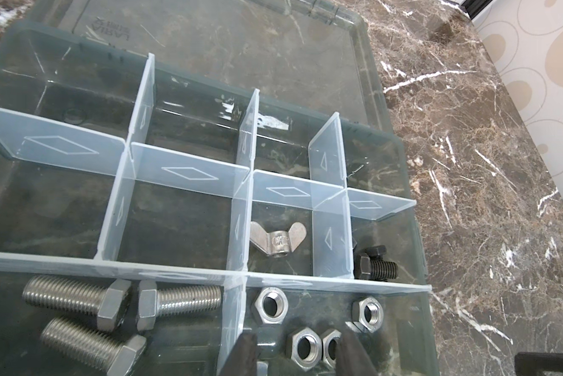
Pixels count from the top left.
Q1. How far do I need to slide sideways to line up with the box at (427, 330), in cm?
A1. For the box at (427, 330): 10.0 cm right.

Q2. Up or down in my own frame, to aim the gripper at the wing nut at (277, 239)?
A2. Shift down.

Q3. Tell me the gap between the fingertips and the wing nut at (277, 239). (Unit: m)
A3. I'd put it at 0.127 m.

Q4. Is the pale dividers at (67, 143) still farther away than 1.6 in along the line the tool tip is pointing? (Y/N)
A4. Y

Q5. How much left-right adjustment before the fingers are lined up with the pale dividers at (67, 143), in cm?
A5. Just about 13.1 cm left.

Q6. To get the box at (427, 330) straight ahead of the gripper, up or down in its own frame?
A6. Move the gripper down.

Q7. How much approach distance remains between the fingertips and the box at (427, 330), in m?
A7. Roughly 0.084 m ahead of the tips.

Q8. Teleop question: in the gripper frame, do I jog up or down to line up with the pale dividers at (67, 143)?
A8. Shift up.

